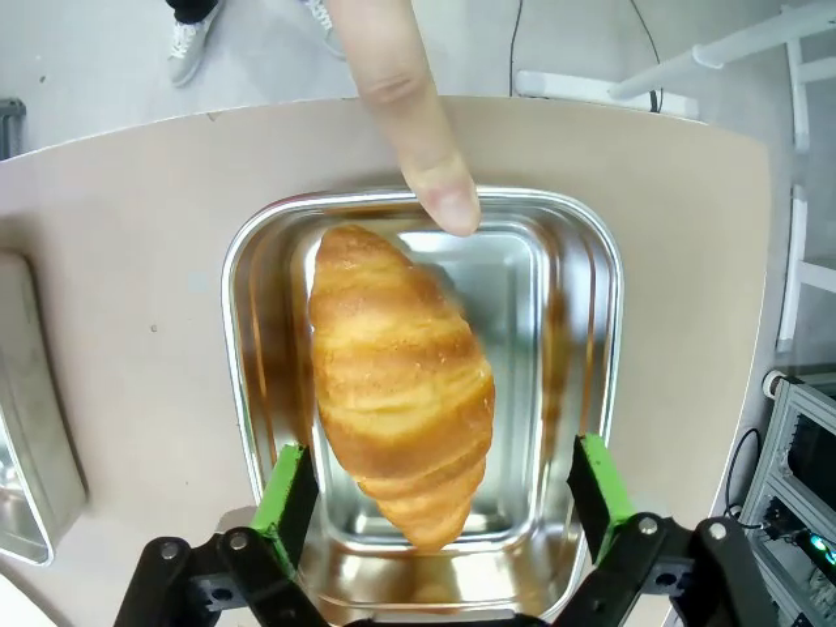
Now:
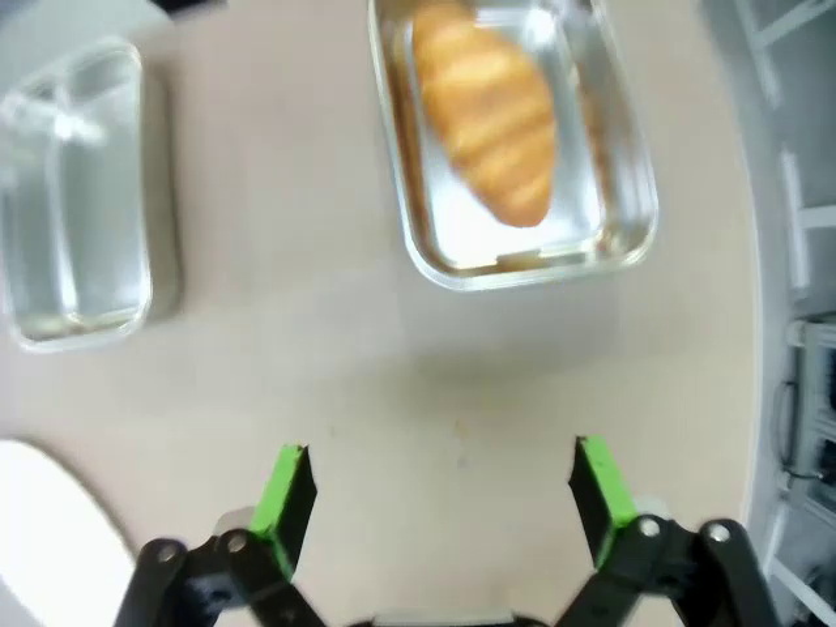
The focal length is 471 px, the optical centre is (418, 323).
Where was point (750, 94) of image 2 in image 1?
[777, 131]
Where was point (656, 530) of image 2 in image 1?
on the gripper
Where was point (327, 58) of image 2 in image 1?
[207, 275]
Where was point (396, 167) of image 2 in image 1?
hidden
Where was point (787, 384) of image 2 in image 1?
[751, 432]
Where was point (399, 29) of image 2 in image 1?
[300, 254]
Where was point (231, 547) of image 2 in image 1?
on the gripper
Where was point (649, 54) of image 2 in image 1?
[669, 297]
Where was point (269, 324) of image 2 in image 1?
hidden
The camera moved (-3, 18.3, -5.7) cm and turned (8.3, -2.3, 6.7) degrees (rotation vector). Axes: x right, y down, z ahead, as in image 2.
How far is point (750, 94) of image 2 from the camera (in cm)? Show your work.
In image 1: (777, 131)
Lens distortion: too large to triangulate
Depth by eye ≈ 103.8 cm
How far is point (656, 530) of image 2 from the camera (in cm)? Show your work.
In image 1: it moves with the camera, so can't triangulate
Depth by eye ≈ 8.7 cm
